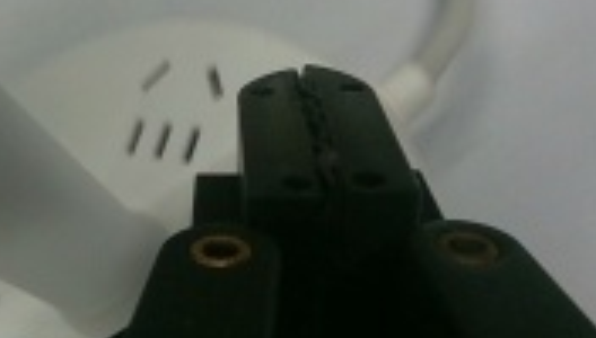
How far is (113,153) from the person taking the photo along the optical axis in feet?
0.479

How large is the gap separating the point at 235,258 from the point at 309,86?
39 mm

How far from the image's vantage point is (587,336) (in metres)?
0.065

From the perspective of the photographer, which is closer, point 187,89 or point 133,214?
point 133,214

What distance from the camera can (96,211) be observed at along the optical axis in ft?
0.366

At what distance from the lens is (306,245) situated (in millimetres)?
80

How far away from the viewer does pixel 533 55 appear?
0.556ft

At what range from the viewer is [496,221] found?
156 millimetres

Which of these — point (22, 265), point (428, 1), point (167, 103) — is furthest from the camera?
point (428, 1)

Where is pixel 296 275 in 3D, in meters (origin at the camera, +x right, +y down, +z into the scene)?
(0.000, 0.011, 0.081)

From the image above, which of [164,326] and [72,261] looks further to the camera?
[72,261]

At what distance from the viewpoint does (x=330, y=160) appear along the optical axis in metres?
0.085

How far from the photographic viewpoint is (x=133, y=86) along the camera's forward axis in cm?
15.2

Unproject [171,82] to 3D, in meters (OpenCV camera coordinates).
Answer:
(-0.027, -0.018, 0.150)

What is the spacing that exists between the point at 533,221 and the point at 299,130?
0.080 meters

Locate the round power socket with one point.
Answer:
(69, 136)

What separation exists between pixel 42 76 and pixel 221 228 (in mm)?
100
